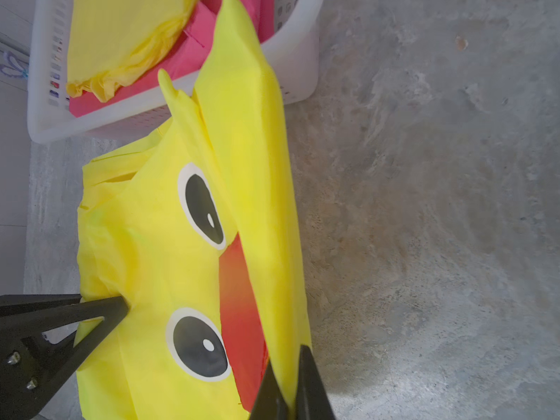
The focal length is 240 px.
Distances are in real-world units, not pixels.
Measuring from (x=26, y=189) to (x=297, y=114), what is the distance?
2.424 feet

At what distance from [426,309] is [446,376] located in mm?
44

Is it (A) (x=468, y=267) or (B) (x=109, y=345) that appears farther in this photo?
(B) (x=109, y=345)

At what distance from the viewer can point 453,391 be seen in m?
0.161

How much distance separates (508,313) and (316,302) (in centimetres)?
13.8

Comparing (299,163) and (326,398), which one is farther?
(299,163)

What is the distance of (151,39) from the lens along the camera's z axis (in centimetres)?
21.2

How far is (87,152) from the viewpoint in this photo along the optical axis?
0.462m

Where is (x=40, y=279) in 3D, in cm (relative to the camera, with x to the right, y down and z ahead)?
(-49.2, 13.3, 50.6)

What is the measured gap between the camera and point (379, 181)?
0.649 ft

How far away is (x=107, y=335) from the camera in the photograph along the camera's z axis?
20.4cm

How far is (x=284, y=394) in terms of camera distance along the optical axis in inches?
2.63

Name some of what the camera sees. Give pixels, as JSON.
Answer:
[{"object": "beak", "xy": [243, 309]}, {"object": "basket", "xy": [301, 64]}]

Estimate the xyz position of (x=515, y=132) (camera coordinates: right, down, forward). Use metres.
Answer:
(0.165, -0.050, 0.159)

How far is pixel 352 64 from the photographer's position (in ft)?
0.718

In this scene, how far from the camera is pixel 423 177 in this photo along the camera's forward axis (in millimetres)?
182

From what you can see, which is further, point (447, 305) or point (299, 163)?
point (299, 163)

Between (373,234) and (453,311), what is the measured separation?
0.247ft
